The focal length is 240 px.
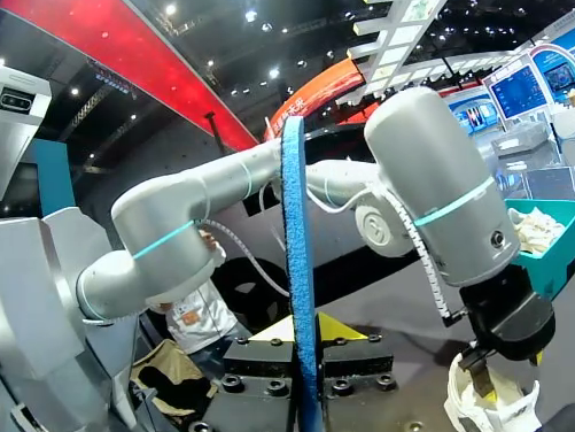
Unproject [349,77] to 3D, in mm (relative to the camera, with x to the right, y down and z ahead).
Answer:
(1715, -4038, 6080)

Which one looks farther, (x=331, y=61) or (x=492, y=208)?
(x=331, y=61)

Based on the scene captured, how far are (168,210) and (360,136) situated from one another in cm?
259.7

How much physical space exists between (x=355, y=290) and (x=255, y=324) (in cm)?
122.6

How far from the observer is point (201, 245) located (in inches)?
14.15

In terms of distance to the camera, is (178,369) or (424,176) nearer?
(424,176)

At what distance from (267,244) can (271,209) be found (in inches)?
14.88

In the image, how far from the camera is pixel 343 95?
21.385ft

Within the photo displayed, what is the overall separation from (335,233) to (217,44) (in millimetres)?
5138

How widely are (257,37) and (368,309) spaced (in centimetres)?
617.0

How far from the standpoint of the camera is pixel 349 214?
2.53 metres

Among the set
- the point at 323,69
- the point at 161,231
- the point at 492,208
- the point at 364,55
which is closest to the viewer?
the point at 492,208

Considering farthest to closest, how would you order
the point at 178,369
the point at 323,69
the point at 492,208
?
1. the point at 323,69
2. the point at 178,369
3. the point at 492,208

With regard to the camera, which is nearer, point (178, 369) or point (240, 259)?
point (178, 369)

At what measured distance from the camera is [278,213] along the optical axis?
8.639 ft

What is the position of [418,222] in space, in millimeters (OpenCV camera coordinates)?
(118, 5, 198)

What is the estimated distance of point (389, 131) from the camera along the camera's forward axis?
0.629ft

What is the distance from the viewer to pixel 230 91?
618.3cm

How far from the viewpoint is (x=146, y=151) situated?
6.02 meters

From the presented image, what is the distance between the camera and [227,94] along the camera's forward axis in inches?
247.22

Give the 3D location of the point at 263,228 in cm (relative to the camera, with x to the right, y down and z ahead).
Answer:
(-26.5, 13.1, 266.0)

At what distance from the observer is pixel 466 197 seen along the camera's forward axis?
0.520 ft

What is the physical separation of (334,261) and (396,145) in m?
2.48
